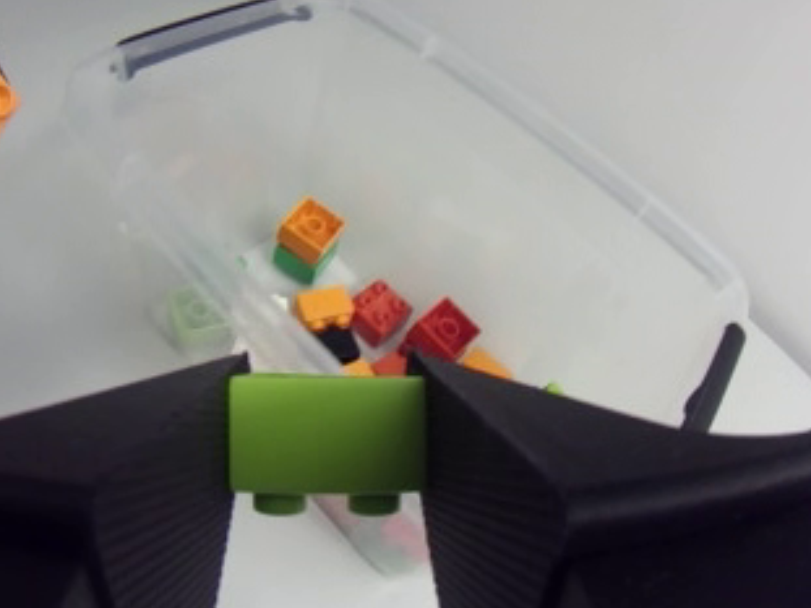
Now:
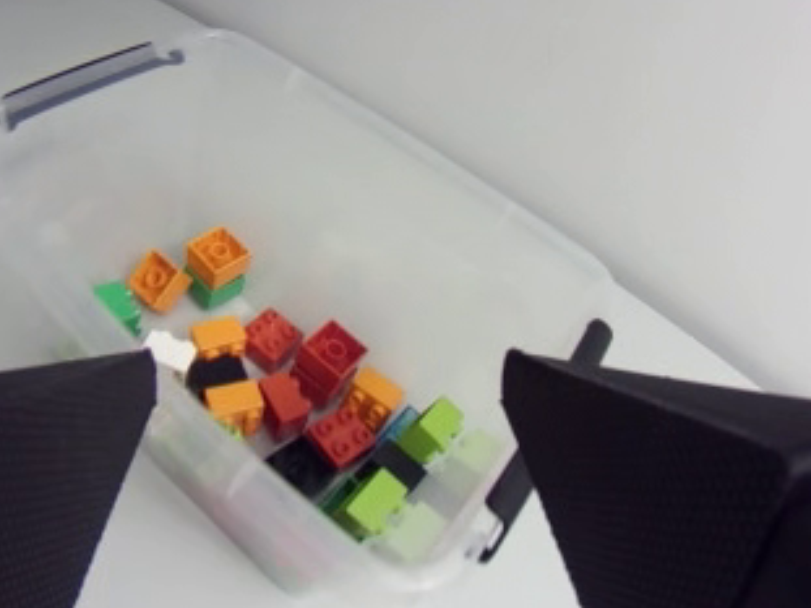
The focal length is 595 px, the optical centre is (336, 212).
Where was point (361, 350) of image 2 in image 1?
[474, 331]
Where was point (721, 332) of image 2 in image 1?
[800, 336]
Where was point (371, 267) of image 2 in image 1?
[494, 246]
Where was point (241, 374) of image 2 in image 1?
[355, 349]
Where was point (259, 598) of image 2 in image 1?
[352, 580]
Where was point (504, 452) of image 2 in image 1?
hidden
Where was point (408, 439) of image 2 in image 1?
hidden
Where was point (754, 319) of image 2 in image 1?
out of view
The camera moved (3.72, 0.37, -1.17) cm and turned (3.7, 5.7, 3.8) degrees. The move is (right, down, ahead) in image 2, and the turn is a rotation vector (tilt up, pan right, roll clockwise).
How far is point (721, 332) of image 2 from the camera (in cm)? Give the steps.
Same point in image 1: (800, 336)
Lens distortion: too large to triangulate
Estimated depth ≈ 48.8 cm
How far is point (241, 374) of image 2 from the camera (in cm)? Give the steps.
Same point in image 1: (355, 349)
Lens distortion: small
Without the rotation = (355, 349) rotated by (-3.7, -5.7, -3.8) degrees = (306, 391)
Parallax in x = 306 − 241 = 65 px
Pixels from centre = 306 − 336 = -30 px
Depth = (focal length × move right − pixels from centre × move ahead) / parallax = (595 × 3.72 − (-30) × (-1.17)) / 65 = (2213.4 − 35.1) / 65 = 2178.3 / 65 = 33.5 cm
